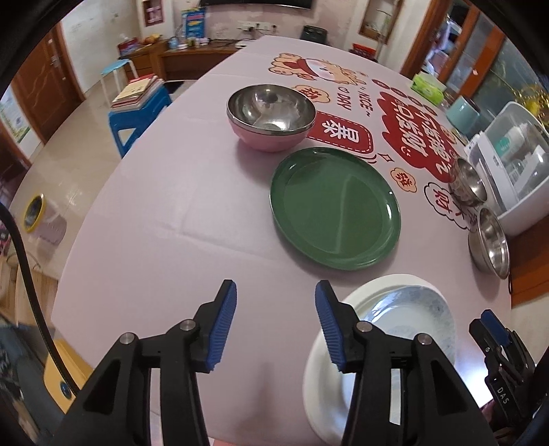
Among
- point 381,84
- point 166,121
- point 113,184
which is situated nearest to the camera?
point 113,184

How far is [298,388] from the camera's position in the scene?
6.74 inches

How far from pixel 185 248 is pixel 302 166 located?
17.9 cm

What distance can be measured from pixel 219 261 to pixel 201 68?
2.18m

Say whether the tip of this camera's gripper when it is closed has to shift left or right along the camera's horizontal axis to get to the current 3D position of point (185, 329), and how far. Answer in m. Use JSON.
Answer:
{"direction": "left", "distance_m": 0.034}

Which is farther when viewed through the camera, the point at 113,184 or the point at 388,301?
the point at 113,184

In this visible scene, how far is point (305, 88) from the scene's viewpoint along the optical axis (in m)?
0.39

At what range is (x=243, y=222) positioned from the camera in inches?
9.44

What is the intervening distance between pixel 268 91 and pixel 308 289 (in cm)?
27.7

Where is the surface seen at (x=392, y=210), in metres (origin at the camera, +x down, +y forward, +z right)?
(-0.030, 0.251, 0.160)

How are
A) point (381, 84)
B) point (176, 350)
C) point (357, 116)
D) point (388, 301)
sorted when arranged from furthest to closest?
point (381, 84), point (357, 116), point (388, 301), point (176, 350)

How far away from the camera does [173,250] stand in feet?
0.71

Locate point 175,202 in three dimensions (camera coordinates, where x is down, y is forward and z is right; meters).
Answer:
(-0.038, 0.242, -0.122)

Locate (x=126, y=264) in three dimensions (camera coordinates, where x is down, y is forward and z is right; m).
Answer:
(0.037, 0.203, -0.172)

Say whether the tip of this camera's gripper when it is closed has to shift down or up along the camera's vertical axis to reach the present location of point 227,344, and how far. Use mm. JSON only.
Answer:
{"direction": "down", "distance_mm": 75}

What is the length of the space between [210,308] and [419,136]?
1.793 ft

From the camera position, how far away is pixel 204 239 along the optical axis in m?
0.23

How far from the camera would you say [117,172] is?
0.25 meters

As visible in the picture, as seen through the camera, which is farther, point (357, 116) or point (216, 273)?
point (357, 116)

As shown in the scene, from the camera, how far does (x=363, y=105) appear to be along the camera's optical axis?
38.8 centimetres

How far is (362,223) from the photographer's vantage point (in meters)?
0.25

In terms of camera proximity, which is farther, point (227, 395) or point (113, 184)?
point (113, 184)

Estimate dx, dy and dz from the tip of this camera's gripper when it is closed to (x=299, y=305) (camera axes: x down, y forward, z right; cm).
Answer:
(4.0, 7.8, 2.7)

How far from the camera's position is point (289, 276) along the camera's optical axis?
0.22 metres

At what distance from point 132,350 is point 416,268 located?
1.011 ft

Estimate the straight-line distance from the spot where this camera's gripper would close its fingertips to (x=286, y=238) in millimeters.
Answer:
93

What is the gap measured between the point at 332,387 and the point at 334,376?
12mm
